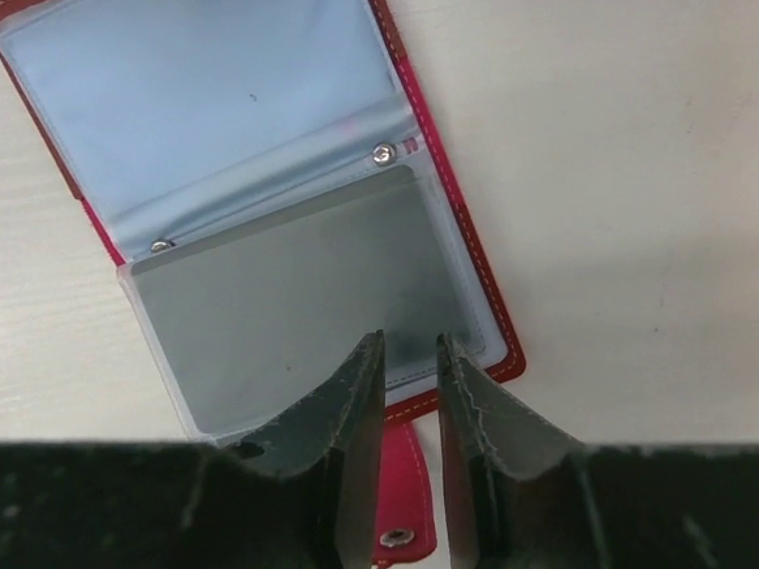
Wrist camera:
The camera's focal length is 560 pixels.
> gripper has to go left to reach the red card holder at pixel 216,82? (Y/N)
Y.
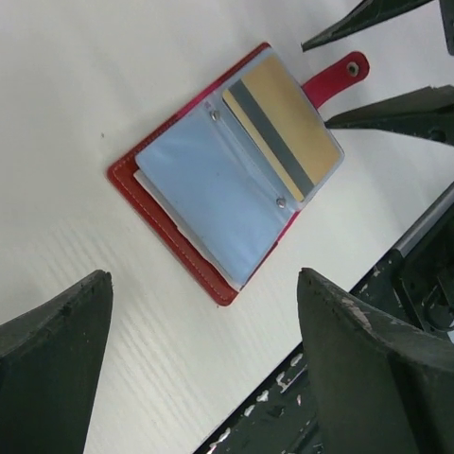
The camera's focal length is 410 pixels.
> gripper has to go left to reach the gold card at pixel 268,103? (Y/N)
N.
